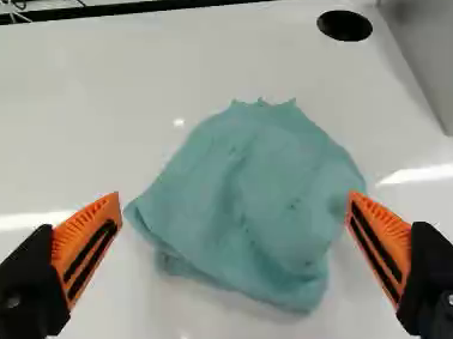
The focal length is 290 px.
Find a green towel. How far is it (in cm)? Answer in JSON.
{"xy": [241, 215], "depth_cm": 24.8}
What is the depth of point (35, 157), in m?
0.323
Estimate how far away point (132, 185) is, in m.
0.302
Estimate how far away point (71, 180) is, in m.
0.306
